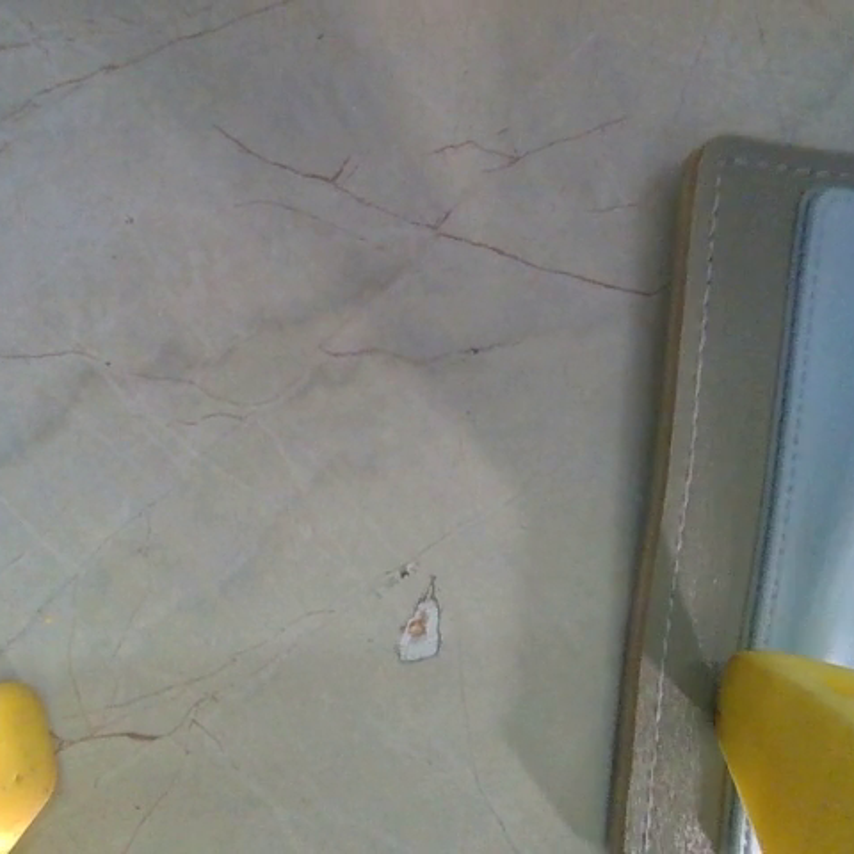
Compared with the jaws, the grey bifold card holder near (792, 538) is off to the right.
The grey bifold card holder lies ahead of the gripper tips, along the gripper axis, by 0.006 meters.
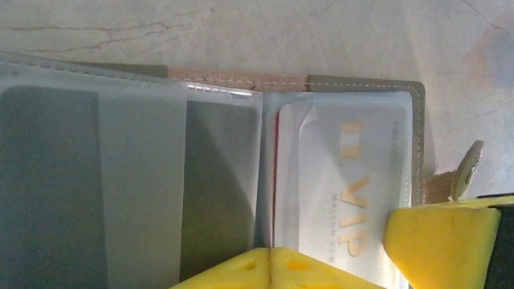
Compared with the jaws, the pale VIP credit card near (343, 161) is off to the right.
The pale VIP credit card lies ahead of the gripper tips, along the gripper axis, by 0.027 meters.
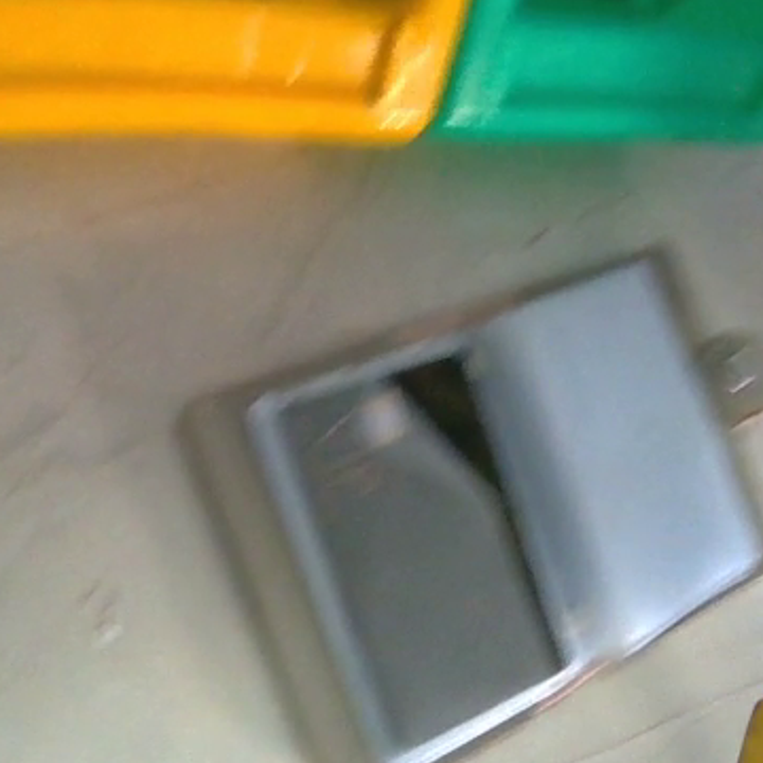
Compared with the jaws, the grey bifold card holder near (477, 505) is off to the right.
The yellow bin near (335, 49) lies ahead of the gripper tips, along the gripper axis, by 0.126 meters.
